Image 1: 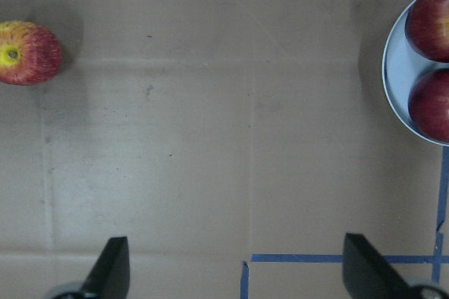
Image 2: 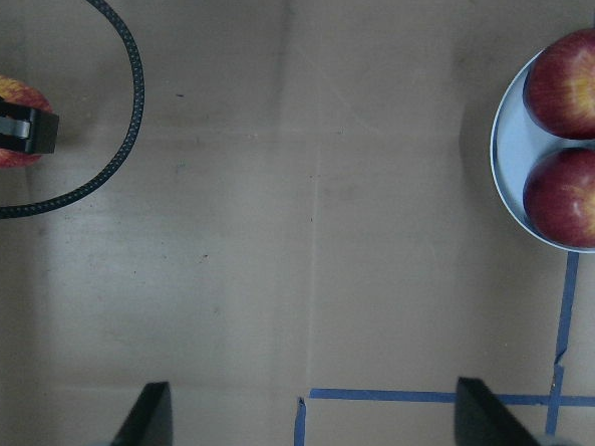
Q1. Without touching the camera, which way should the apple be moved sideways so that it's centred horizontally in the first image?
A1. Right.

